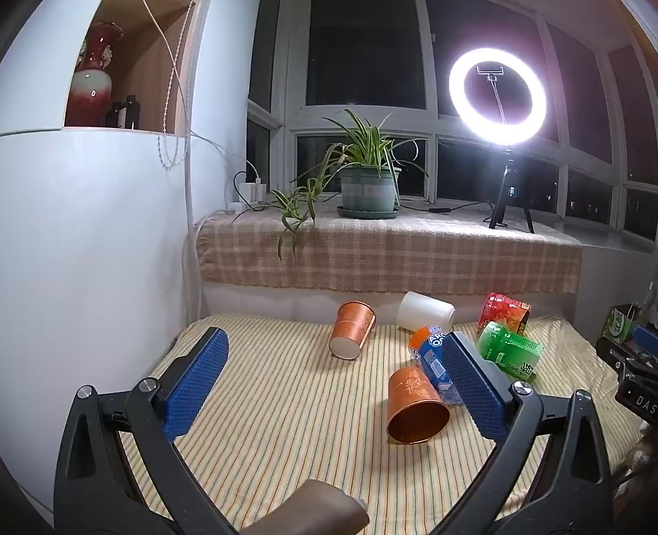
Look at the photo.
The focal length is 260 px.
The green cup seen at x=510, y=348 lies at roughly 31.9 cm from the camera.
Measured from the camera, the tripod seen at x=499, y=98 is 42.4 cm away.
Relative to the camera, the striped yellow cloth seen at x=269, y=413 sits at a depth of 29.1 cm.
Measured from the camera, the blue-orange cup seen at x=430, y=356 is 32.8 cm away.
